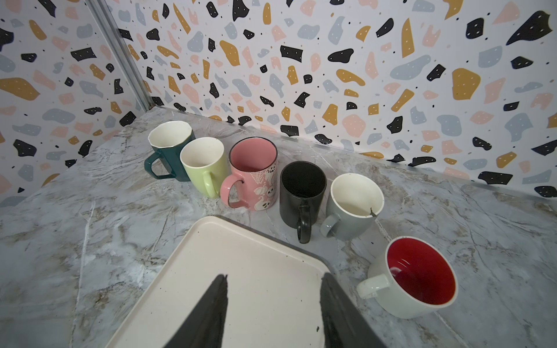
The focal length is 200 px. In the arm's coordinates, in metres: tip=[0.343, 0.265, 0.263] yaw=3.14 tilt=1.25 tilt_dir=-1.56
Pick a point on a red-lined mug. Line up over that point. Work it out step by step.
Red-lined mug: at (418, 277)
Where the gripper would land: (279, 345)
Gap right in the image ≈ 0.219 m
Gap up in the image ≈ 0.070 m
Image right, in the arm's axes = (cos(yaw), sin(yaw)) = (cos(3.14), sin(3.14)) = (-1.000, 0.002)
Image up, in the arm's axes = (-sin(yaw), cos(yaw)) = (-0.002, -1.000)
Move = gap right × image right + gap up × image up = 0.219 × (-1.000, 0.002) + 0.070 × (-0.002, -1.000) = (-0.219, -0.070) m
Goal = tip + move = (0.343, 0.265) + (-0.219, -0.070) = (0.124, 0.195) m
Length of the move = √((-0.219)² + (-0.070)²) = 0.230 m
Already lined up (within 0.02 m)? 0.230 ≥ 0.02, so no
